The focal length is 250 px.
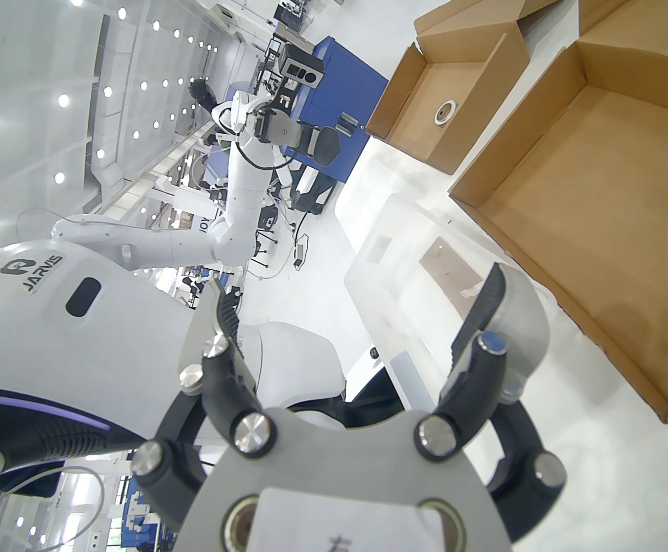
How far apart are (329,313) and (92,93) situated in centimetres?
511.1

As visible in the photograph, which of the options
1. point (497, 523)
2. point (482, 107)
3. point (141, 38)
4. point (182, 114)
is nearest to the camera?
point (497, 523)

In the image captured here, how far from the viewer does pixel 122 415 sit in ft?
0.985

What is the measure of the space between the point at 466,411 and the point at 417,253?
1.390 ft

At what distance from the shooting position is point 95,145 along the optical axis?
3.925 meters

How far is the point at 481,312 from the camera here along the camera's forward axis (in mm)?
85

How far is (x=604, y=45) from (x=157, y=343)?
65.2cm

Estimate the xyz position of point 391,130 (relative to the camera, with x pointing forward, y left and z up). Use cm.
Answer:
(65.8, -12.7, 35.5)

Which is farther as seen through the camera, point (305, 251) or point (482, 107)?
point (305, 251)

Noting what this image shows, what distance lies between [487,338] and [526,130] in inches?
14.34

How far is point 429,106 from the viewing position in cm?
55.1

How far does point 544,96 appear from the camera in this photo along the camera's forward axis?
28.9 centimetres

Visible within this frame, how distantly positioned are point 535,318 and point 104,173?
20.852ft

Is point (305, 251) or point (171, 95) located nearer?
point (305, 251)

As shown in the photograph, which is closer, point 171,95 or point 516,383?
point 516,383

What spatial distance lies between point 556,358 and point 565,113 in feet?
0.989

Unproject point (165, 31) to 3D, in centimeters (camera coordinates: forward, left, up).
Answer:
(421.0, 337.8, 436.5)

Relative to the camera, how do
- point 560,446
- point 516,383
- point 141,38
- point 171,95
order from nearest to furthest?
point 516,383 → point 560,446 → point 141,38 → point 171,95

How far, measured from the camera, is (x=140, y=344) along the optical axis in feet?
1.081

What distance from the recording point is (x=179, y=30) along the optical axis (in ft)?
14.758

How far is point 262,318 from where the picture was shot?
354.8 centimetres

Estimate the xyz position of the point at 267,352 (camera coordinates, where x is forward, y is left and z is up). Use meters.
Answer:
(0.462, 0.142, -0.164)

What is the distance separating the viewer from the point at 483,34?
15.69 inches
